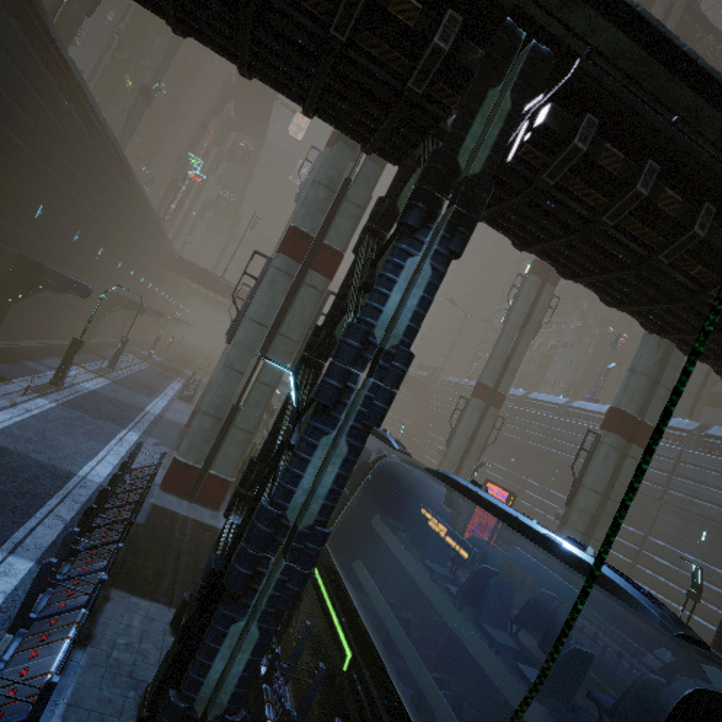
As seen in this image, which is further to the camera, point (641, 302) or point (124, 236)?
point (124, 236)

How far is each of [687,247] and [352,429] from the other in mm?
6583

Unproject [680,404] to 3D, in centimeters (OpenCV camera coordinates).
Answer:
(2337, 318, 3561)

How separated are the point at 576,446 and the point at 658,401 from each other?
18.9m

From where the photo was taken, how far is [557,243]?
9179mm

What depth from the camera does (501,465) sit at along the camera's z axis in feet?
151

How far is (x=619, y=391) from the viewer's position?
20.9 metres

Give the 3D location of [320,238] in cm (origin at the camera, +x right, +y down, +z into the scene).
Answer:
(-148, -433, 1637)

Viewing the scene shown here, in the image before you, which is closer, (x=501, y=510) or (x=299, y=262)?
(x=501, y=510)

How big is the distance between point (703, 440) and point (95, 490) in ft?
112

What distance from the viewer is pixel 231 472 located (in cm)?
1607

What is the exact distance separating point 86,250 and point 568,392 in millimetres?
59049

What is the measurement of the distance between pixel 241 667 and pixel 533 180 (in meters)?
8.94

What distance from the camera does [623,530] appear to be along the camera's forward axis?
3186 cm

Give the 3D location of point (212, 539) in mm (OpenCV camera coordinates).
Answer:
(-4494, 5369, 13786)

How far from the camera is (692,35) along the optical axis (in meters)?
36.4

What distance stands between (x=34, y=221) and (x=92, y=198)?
18.5 feet

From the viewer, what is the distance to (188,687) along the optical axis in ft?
21.5

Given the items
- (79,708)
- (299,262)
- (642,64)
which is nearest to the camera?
(79,708)

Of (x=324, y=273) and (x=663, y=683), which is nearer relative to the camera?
(x=663, y=683)

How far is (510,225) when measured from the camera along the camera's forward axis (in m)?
9.46

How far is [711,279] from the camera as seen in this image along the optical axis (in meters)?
8.76

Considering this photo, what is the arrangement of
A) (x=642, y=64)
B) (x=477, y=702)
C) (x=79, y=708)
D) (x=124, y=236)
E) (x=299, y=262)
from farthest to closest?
(x=124, y=236), (x=299, y=262), (x=477, y=702), (x=642, y=64), (x=79, y=708)
